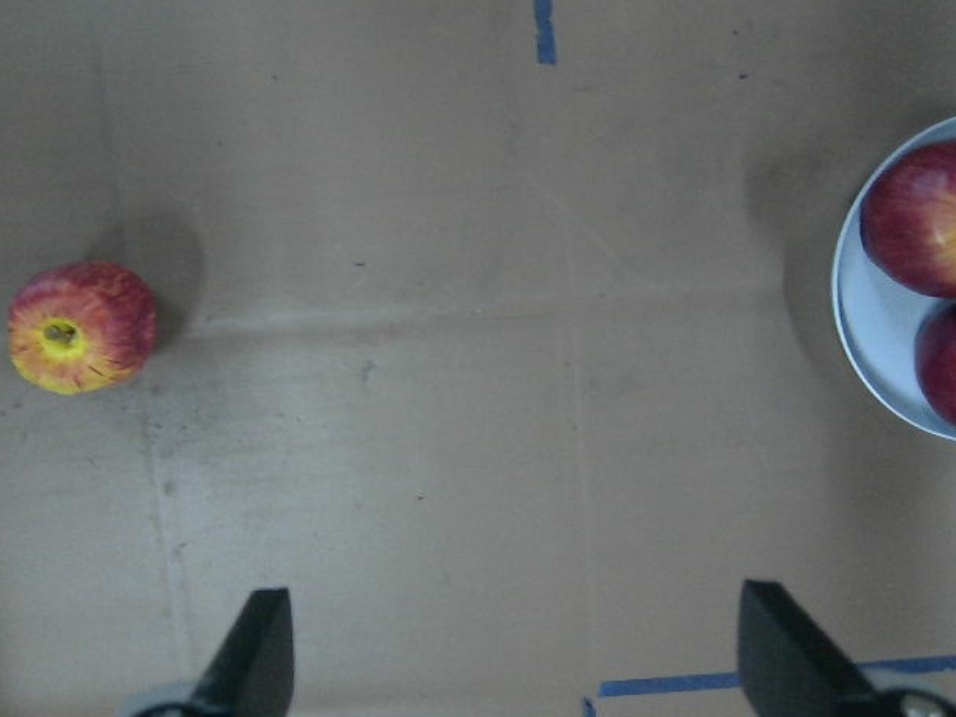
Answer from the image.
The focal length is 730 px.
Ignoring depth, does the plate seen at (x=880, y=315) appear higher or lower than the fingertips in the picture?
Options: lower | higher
higher
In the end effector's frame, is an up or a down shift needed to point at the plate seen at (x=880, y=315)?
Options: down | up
up
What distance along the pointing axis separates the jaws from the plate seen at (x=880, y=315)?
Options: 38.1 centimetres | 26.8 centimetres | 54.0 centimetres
26.8 centimetres
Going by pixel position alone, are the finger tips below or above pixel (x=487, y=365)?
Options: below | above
below
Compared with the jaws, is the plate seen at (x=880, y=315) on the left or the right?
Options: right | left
right
